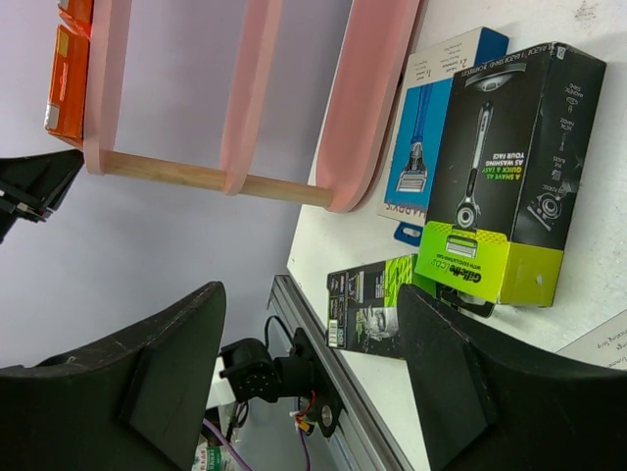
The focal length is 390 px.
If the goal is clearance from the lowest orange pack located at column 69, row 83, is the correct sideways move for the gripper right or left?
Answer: right
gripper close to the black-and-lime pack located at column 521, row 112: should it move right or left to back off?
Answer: left
